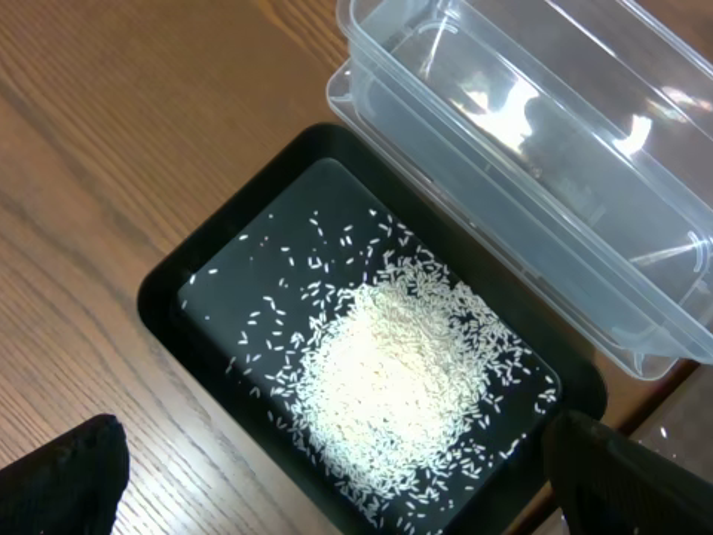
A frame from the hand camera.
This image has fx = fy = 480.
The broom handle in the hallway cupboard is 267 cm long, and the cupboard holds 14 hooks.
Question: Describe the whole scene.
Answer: A black tray holding a pile of white, rice-like grains sits on a brown wood-grain surface, with some grains scattered around the pile. Clear plastic containers are beside it at the upper right. Dark gripper fingers show at the lower left and lower right edges.

Question: Along the viewing direction, how far away is pixel (x=184, y=152)? I need it in centimeters. Round it.
Answer: 35 cm

Question: Does the black tray @ (x=189, y=283) lie beyond 80 cm of the camera? Yes or no?
Answer: No

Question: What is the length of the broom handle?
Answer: 267 cm

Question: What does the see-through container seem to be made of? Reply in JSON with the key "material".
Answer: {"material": "plastic"}

Question: Camera-to-pixel (x=594, y=39) range? I need it in centimeters. Round it.
Answer: 32 cm

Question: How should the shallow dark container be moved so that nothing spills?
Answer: Keep it level and move slowly.

